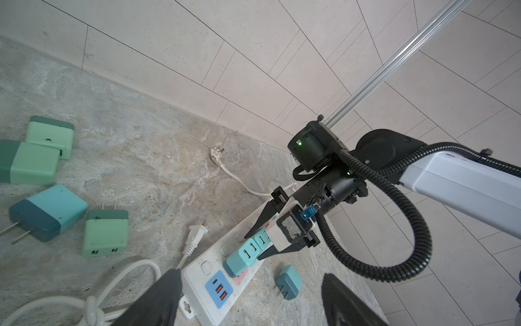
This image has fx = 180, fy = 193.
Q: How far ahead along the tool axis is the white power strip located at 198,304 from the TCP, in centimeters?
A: around 7.0 centimeters
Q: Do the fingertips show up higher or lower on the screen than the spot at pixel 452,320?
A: higher
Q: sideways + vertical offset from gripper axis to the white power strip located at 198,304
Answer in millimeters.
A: left: 69 millimeters, down: 155 millimeters
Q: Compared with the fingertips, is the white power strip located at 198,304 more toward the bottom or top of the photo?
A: bottom
